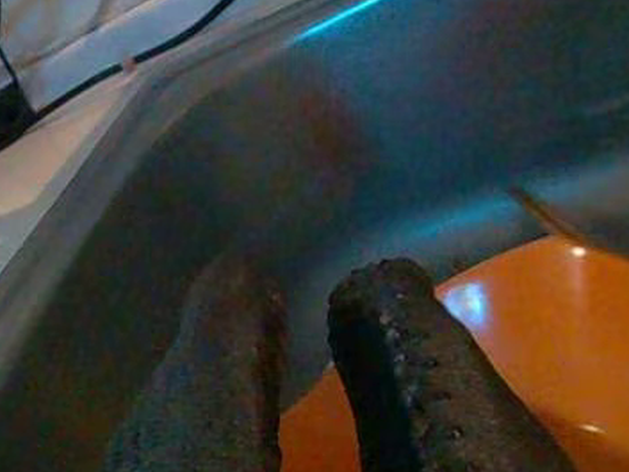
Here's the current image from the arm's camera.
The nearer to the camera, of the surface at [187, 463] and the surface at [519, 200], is the surface at [187, 463].
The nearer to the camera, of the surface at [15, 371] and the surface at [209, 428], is the surface at [209, 428].
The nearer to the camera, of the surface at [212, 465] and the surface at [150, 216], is the surface at [212, 465].
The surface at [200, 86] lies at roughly 41 cm from the camera.
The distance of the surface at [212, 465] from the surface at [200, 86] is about 37 cm.
